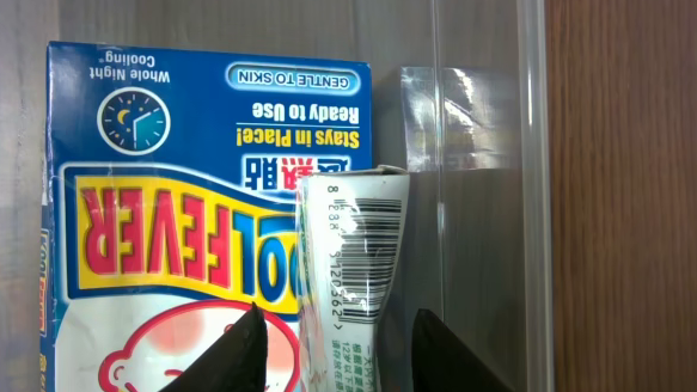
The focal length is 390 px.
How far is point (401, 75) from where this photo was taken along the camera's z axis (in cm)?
17.6

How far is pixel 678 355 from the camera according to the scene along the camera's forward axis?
22.2 cm

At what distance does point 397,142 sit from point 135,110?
105 mm

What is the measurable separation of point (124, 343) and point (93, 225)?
0.04m

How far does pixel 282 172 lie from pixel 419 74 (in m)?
0.09

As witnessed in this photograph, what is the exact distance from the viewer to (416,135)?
178 mm

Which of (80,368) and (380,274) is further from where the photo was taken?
(80,368)

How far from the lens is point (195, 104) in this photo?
122 millimetres

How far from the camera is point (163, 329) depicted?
120mm

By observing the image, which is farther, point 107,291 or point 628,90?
point 628,90

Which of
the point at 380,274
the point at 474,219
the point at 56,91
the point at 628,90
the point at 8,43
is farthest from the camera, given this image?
the point at 628,90

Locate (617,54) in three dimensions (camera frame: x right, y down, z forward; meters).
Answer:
(0.143, -0.076, 0.209)

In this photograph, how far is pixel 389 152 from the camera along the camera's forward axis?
0.17 m

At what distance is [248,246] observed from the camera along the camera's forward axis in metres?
0.13

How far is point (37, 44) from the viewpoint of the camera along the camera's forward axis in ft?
0.45

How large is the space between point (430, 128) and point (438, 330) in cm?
11.7

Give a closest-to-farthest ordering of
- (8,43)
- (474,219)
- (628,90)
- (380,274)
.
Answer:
(380,274)
(8,43)
(474,219)
(628,90)

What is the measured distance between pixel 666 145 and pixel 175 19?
0.26 m

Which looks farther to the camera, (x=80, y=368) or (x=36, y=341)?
(x=36, y=341)

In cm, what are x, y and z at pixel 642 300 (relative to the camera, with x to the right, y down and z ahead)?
(16.2, 5.8, 21.5)

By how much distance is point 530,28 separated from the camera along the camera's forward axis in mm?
194

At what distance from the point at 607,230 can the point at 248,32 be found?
0.20 meters

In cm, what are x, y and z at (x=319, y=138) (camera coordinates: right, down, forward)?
(-1.0, -2.0, 13.2)
